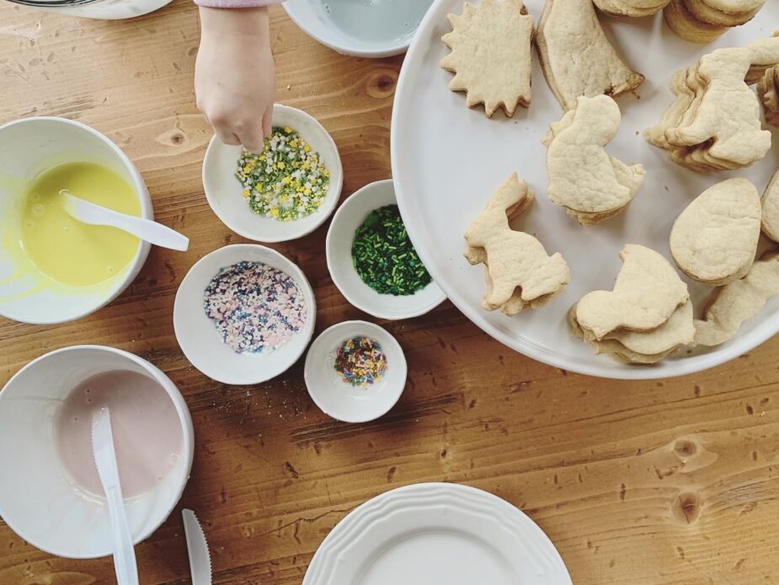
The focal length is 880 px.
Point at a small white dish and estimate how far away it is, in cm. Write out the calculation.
Position in the image: (210, 336)
Edges: (220, 249), (248, 383)
Size in pixels = sqrt((248 - 220)^2 + (383 - 249)^2) = 137 px
Actual size ≈ 9.3 cm
Depth = focal length * actual size / size in pixels = 880 * 9.3 / 137 = 59.7 cm
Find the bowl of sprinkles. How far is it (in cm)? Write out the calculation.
Position in the image: (244, 315)
Edges: (182, 349), (306, 278)
Size in pixels = sqrt((306 - 182)^2 + (349 - 278)^2) = 143 px
Actual size ≈ 9.9 cm
Depth = focal length * actual size / size in pixels = 880 * 9.9 / 143 = 60.9 cm
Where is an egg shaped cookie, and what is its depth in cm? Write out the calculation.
Position in the image: (718, 233)
Edges: (693, 278), (747, 180)
Size in pixels = sqrt((747 - 693)^2 + (278 - 180)^2) = 112 px
Actual size ≈ 6.1 cm
Depth = focal length * actual size / size in pixels = 880 * 6.1 / 112 = 47.9 cm
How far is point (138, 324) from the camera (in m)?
0.629
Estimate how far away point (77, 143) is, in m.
0.599
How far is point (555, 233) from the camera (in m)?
0.510
